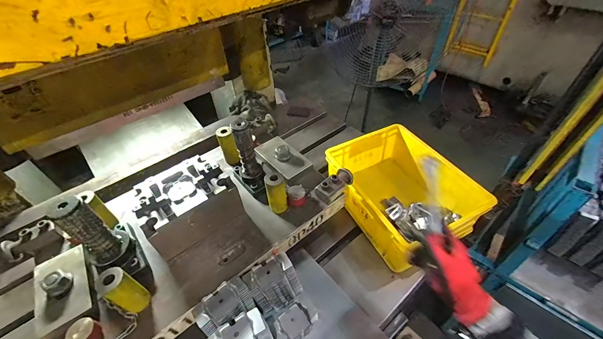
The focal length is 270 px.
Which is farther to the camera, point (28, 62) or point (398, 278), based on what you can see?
point (398, 278)

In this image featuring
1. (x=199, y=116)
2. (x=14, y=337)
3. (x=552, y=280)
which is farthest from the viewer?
(x=199, y=116)

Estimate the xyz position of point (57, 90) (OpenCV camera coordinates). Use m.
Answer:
(-0.230, -0.074, 0.252)

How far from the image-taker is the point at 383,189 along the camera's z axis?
827 millimetres

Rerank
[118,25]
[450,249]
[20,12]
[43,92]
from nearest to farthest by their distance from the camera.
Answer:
[20,12] < [118,25] < [43,92] < [450,249]

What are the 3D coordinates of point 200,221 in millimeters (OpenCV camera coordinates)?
(-211, 107, 557)

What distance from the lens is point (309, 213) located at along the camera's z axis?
606 mm

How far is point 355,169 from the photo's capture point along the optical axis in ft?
2.840

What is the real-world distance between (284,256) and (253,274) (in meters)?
0.067

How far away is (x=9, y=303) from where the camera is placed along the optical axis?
66.0cm

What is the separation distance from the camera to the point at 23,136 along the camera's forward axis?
0.258m

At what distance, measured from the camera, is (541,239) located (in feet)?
2.404

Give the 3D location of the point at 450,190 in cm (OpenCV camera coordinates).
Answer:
(38.8, 5.5, 69.6)

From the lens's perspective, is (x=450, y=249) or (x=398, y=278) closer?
(x=450, y=249)

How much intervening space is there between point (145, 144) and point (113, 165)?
0.151 metres

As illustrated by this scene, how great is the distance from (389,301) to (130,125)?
1197mm

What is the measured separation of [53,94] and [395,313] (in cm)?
63.1

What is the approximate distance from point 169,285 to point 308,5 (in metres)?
0.517

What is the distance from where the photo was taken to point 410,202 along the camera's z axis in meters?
0.803

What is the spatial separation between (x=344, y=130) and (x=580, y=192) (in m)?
0.674

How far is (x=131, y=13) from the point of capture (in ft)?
0.389

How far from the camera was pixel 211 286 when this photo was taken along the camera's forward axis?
0.484 meters

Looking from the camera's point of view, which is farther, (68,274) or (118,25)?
(68,274)
